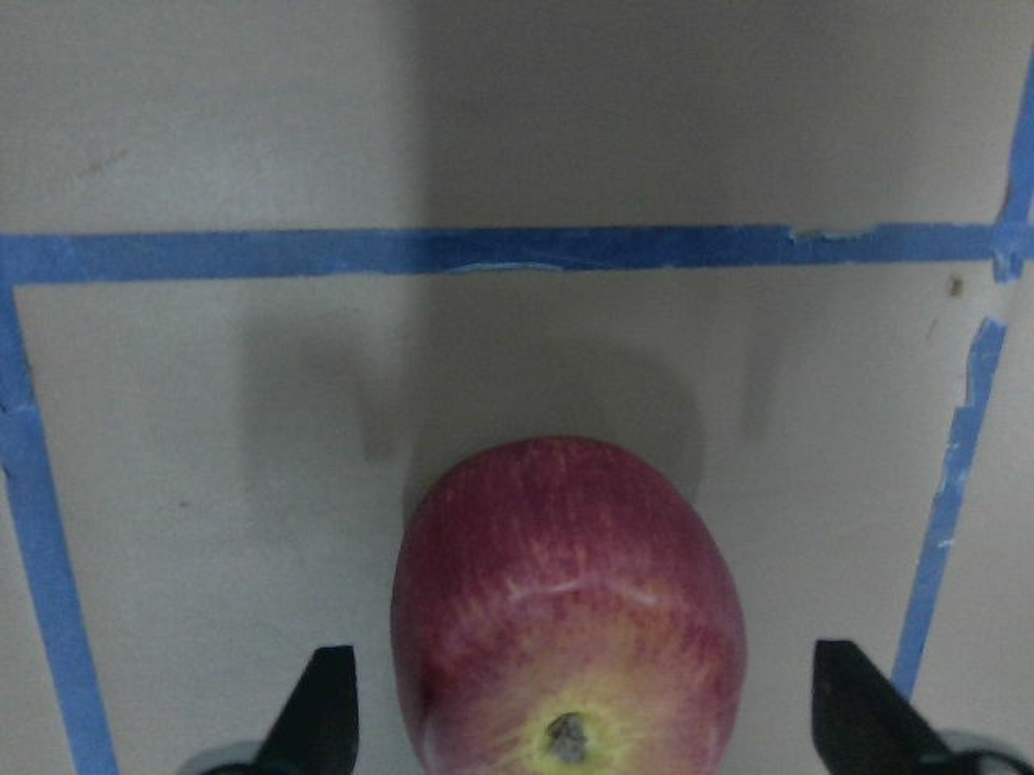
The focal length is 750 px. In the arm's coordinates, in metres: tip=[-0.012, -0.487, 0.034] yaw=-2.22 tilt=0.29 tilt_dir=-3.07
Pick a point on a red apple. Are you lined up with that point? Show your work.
Red apple: at (569, 641)
Spot straight below the gripper: (579, 658)
Error right in the image ≈ -0.007 m
Error up in the image ≈ 0.021 m
Image right, in the arm's axes = (cos(yaw), sin(yaw)) = (cos(-2.22), sin(-2.22)) = (-0.605, -0.797)
Image up, in the arm's axes = (-sin(yaw), cos(yaw)) = (0.797, -0.605)
Move = error right × image right + error up × image up = -0.007 × (-0.605, -0.797) + 0.021 × (0.797, -0.605) = (0.021, -0.007) m
Goal = tip + move = (-0.012, -0.487) + (0.021, -0.007) = (0.009, -0.494) m
Distance to move = √(0.021² + (-0.007)²) = 0.022 m
Lined up (within 0.02 m)? 0.022 ≥ 0.02, so no
